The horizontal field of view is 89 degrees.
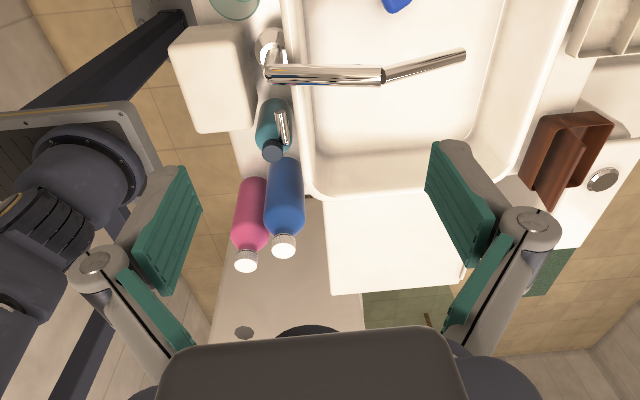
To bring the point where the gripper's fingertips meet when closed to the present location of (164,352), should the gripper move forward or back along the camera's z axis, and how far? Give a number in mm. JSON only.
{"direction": "back", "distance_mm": 60}

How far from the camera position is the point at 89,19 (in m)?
1.208

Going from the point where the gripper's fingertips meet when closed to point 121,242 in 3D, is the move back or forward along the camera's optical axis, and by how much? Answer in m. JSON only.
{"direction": "back", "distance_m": 0.038}

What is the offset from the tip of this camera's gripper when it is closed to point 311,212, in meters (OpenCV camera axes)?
(-0.041, 0.075, 1.580)

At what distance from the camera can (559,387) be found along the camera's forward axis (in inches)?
122.81

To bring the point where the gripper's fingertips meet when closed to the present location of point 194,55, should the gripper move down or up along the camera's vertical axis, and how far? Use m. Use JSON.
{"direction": "up", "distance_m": 0.178}

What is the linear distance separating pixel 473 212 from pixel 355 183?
48.9 centimetres

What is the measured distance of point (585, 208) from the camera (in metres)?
0.836

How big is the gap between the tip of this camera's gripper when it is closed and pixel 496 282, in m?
0.079

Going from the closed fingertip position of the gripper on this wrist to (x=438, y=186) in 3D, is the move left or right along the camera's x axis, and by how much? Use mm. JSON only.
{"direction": "right", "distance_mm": 49}

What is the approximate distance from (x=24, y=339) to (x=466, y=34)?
66.1cm

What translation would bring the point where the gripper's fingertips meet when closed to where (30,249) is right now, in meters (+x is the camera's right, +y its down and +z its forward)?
(-0.286, 0.059, 0.192)

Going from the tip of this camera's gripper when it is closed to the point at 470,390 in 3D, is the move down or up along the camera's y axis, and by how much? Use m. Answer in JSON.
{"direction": "down", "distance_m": 0.039}

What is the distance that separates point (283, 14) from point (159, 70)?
1176 millimetres

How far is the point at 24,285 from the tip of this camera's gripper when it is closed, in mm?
324

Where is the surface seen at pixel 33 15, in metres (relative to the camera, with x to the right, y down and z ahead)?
(-1.040, -0.669, 1.189)

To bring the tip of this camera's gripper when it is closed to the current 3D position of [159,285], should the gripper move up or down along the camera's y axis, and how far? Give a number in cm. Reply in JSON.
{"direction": "down", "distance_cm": 3.7}

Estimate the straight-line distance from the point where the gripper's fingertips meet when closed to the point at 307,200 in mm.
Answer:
1656

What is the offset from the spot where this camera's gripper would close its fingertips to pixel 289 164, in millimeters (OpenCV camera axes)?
(-56, -59, 503)

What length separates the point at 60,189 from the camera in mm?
380
